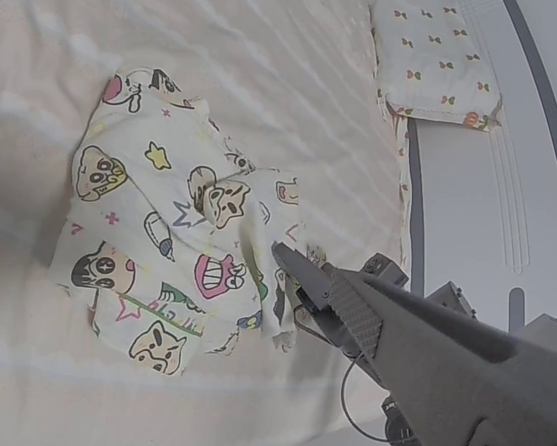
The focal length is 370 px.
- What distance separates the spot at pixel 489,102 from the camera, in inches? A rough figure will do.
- Maybe 40 inches.
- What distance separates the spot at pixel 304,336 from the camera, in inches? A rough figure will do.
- Maybe 21 inches.
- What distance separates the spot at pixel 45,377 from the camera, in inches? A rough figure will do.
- Maybe 9 inches.
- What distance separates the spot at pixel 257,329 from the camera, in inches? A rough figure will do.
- Maybe 17 inches.
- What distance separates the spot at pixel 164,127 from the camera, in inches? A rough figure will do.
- Maybe 10 inches.
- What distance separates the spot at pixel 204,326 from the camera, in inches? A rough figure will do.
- Maybe 13 inches.
